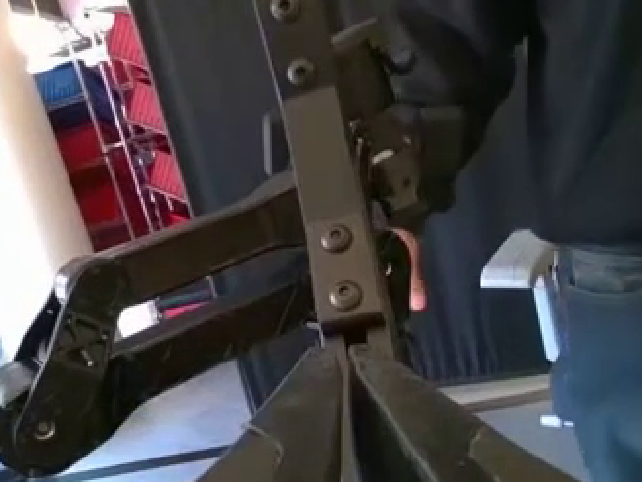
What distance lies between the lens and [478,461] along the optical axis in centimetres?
6.6

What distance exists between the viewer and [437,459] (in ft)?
0.22

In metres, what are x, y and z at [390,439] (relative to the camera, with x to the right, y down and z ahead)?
(0.008, 0.025, 0.079)

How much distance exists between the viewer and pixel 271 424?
73mm

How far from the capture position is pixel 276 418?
75mm

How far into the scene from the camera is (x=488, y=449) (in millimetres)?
69

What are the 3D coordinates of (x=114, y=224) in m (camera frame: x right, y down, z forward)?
(-1.600, -0.129, 4.795)

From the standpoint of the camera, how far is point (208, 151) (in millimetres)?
1976

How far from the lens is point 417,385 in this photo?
0.284 feet

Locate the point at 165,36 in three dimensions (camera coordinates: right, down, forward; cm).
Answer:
(-47.2, -61.6, 190.3)

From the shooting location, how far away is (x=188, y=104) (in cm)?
194.4

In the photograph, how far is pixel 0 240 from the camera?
2941 millimetres
